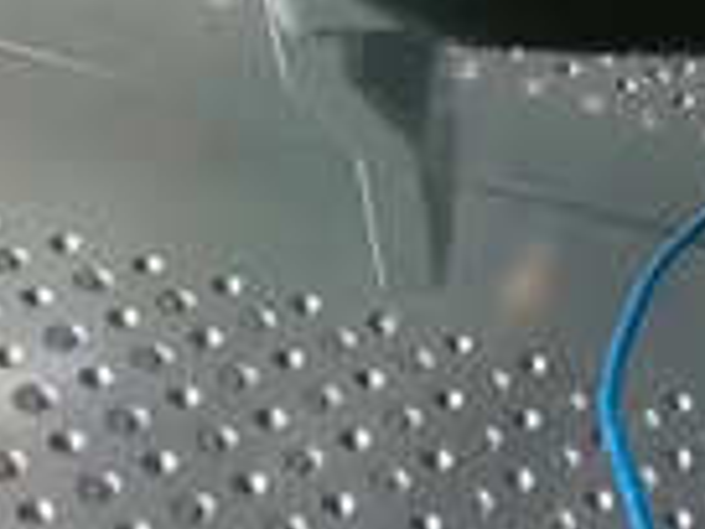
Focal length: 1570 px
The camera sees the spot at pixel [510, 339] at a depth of 41.0 centimeters.
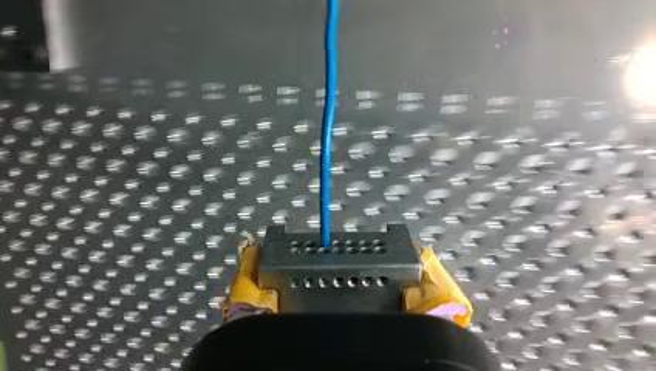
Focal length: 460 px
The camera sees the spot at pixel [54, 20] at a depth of 24.3 centimeters.
